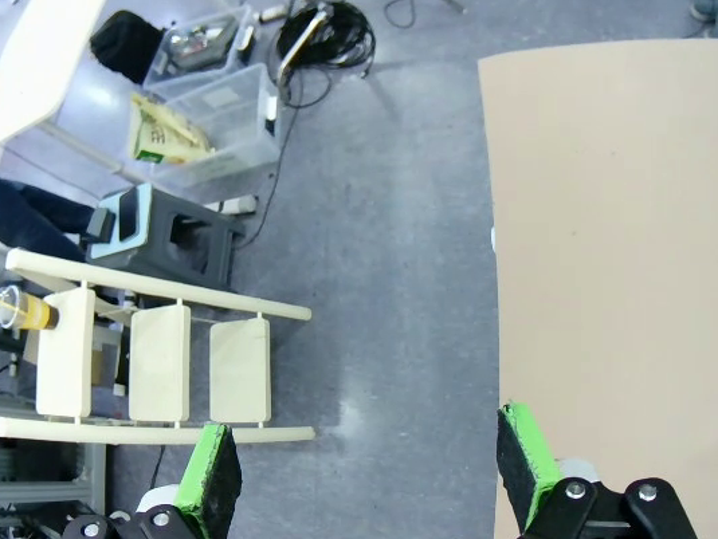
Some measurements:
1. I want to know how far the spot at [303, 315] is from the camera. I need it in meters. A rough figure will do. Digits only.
1.5
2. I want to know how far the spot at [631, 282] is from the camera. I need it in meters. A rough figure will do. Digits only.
0.4
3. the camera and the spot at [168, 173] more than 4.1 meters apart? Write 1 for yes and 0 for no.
0
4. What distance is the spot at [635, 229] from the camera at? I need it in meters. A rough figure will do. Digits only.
0.4
